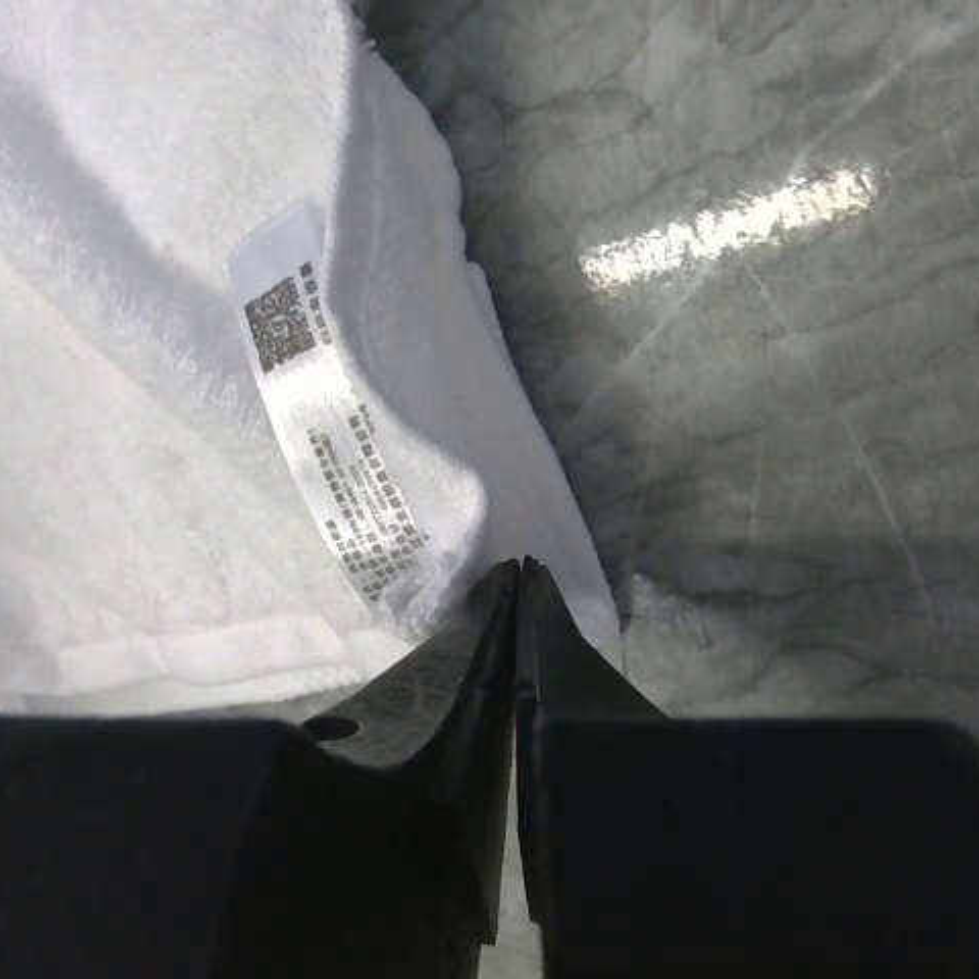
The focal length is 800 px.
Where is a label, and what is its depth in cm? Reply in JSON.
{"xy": [331, 443], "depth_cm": 15.6}
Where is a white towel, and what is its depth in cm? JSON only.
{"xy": [105, 545], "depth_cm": 24.8}
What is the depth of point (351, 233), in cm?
14.0
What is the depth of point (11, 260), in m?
0.19
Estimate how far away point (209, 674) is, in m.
0.24
